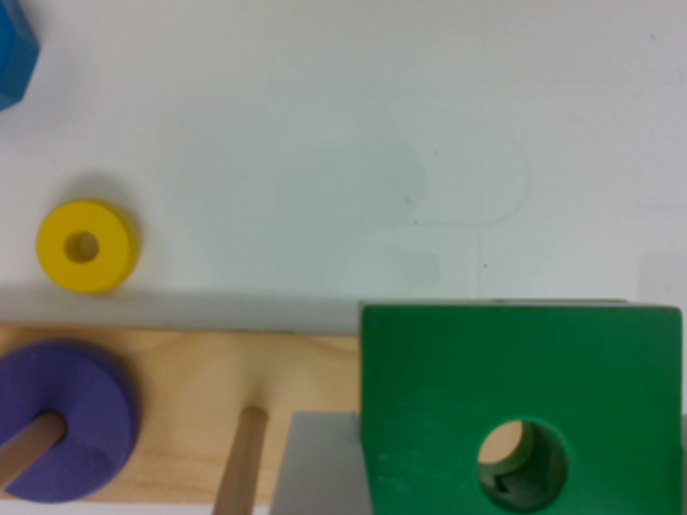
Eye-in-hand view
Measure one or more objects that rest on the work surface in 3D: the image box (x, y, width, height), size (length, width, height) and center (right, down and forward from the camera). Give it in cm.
1. yellow ring: [36, 200, 104, 94]; [4.5, 4.5, 1.8]; [-12.5, -0.5, 33.1] cm

